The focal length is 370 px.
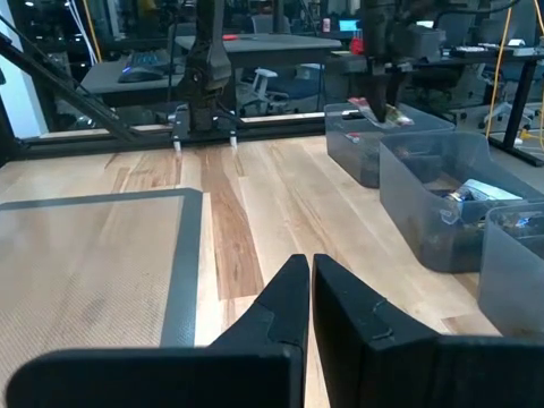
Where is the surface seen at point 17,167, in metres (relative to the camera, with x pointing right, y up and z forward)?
(-0.453, 0.066, 0.650)

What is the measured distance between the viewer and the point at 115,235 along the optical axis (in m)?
0.434

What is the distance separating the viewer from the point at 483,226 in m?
0.329

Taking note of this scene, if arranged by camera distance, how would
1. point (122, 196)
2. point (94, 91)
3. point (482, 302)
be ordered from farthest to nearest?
point (94, 91), point (122, 196), point (482, 302)

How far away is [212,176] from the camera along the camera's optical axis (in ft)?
1.931

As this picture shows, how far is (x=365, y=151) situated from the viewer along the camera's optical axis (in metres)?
0.512

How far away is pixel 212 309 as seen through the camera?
1.037 feet

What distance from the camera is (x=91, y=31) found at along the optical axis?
314.7 cm

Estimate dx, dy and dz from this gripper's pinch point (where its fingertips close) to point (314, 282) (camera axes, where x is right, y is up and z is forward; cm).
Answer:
(-0.1, 0.0, -2.0)

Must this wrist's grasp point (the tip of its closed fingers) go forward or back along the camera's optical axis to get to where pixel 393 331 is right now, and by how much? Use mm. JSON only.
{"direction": "back", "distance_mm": 48}

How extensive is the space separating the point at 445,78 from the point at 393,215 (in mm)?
3122

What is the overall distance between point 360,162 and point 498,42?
2.987 meters

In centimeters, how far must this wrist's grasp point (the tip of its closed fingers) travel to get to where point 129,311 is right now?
26.0

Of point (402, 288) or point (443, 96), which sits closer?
point (402, 288)

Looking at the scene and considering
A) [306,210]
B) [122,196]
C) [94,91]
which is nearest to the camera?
[306,210]

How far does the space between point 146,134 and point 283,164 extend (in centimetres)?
30.4

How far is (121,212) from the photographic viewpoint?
0.486 metres

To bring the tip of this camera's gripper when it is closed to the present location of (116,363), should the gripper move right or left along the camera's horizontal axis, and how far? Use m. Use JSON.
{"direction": "left", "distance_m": 0.026}

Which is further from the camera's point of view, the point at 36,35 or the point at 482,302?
the point at 36,35

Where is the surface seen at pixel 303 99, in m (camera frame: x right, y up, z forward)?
(0.275, 0.920, 3.227)

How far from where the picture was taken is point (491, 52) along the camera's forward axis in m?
2.485

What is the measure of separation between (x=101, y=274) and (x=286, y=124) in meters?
0.526

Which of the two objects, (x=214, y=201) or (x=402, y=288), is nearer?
(x=402, y=288)

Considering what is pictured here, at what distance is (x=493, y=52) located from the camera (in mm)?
2489

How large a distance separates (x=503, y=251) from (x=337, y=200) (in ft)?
0.804

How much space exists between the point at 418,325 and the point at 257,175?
527 mm

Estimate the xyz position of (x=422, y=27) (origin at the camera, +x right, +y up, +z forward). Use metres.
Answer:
(0.191, 0.224, 0.463)
